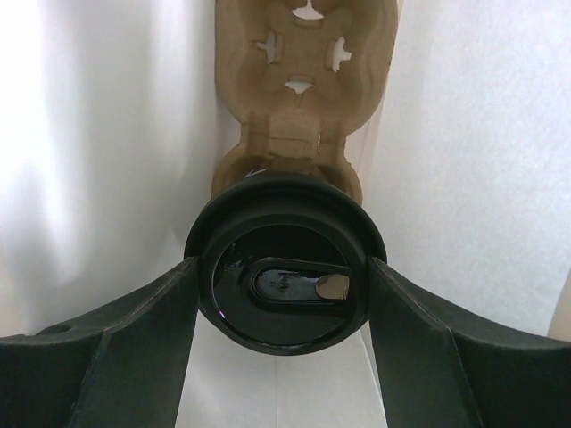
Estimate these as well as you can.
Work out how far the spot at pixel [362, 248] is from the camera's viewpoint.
14.0 centimetres
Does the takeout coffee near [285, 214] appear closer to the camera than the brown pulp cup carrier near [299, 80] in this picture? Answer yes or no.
yes
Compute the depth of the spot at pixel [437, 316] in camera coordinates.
8.1 centimetres
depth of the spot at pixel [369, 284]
12.8 centimetres
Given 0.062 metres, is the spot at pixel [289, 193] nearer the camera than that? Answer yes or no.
no
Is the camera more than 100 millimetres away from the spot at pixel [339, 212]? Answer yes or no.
yes
